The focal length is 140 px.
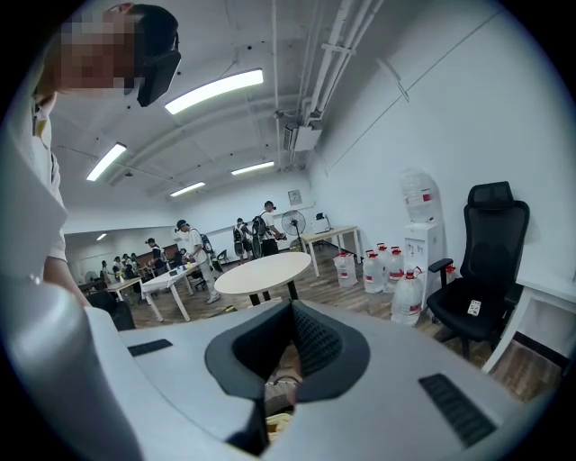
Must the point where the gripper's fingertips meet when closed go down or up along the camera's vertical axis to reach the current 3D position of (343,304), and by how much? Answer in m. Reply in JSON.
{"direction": "down", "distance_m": 0.909}

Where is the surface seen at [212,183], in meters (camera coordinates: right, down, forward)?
(-3.244, -2.182, 5.139)

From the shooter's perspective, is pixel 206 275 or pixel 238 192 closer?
pixel 206 275

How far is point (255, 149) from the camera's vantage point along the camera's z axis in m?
4.01

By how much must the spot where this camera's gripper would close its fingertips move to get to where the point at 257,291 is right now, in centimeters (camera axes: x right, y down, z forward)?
(-21.2, 35.4, 80.0)

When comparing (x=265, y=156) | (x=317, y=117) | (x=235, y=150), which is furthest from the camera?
(x=265, y=156)

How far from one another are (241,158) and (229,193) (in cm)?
187.1

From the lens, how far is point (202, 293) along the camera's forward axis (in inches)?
120.93

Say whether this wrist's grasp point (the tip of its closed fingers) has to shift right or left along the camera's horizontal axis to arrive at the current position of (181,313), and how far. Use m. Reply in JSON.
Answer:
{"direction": "left", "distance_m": 2.269}

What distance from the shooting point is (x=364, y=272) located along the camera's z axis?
1747mm

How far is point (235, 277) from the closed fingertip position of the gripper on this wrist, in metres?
1.37

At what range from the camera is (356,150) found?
6.984 feet

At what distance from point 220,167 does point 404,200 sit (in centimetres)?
544.2

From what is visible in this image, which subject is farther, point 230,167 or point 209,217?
point 209,217

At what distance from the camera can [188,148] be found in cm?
286.6

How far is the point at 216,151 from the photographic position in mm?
3507

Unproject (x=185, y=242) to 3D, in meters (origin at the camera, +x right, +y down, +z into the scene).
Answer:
(-5.054, 0.419, 5.699)

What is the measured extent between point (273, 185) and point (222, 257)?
13.223 ft

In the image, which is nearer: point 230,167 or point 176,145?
point 176,145

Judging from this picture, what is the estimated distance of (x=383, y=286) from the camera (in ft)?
5.38

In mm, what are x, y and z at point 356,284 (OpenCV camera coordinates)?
(1138, 849, 2036)

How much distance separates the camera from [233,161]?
4.32 metres

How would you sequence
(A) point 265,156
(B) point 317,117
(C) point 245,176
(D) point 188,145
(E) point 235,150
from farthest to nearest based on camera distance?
(C) point 245,176
(A) point 265,156
(E) point 235,150
(D) point 188,145
(B) point 317,117

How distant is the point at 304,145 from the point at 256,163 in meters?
2.28

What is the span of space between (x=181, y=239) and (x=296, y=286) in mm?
6352

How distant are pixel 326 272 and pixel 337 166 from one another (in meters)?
2.58

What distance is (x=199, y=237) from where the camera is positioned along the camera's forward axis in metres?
2.50
